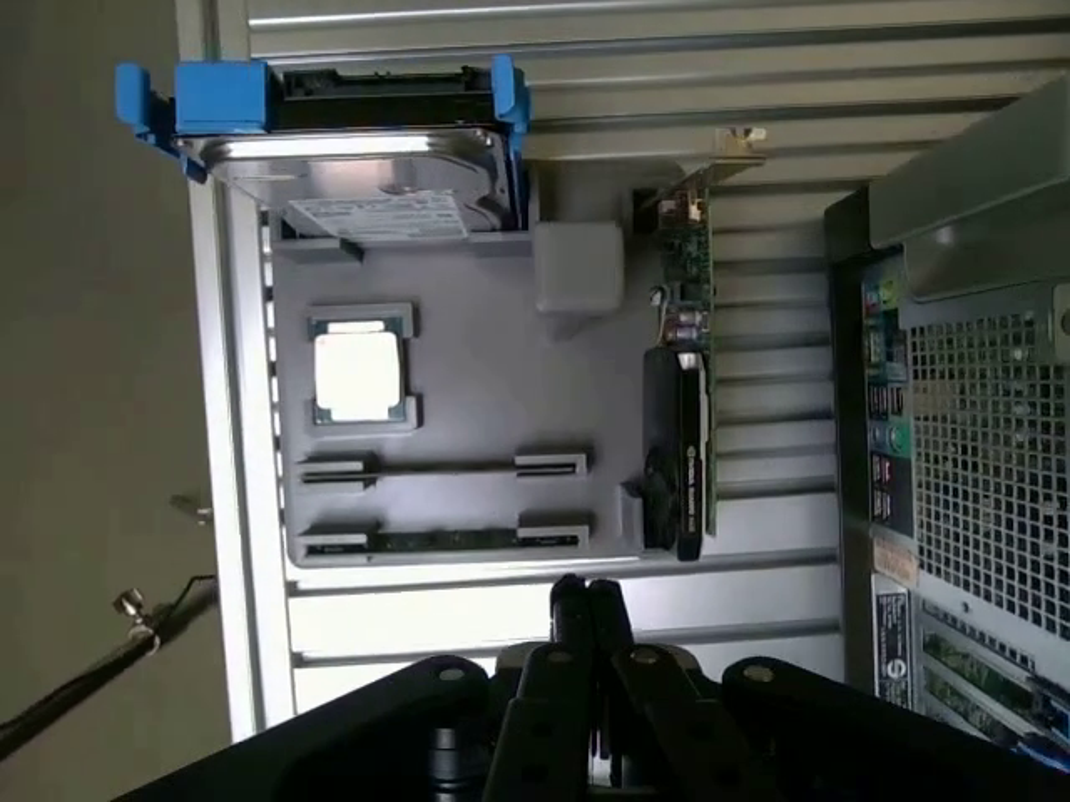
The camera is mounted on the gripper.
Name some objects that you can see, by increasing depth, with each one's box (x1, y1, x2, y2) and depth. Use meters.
- hard drive: [182, 127, 517, 244]; 0.230 m
- computer case: [824, 79, 1070, 750]; 0.263 m
- gray plastic tray: [273, 244, 659, 565]; 0.341 m

